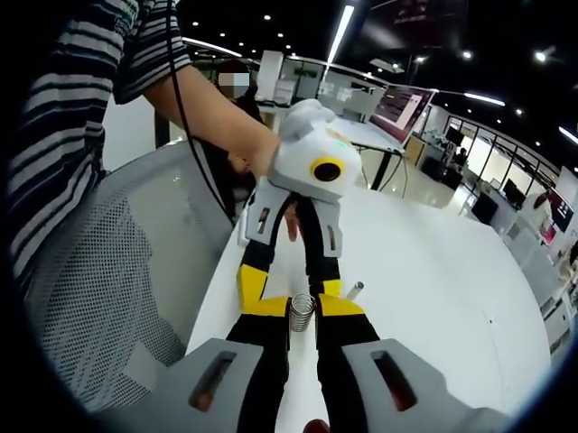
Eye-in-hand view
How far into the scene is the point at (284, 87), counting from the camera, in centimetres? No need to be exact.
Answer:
approximately 454 cm
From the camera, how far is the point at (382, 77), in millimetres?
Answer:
approximately 4098 mm
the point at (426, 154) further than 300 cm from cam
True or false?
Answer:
true
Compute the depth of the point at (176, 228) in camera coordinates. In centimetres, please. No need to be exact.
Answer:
approximately 22 cm
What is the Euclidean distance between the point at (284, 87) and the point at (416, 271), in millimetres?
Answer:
approximately 5634 mm
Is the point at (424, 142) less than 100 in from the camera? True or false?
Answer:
false
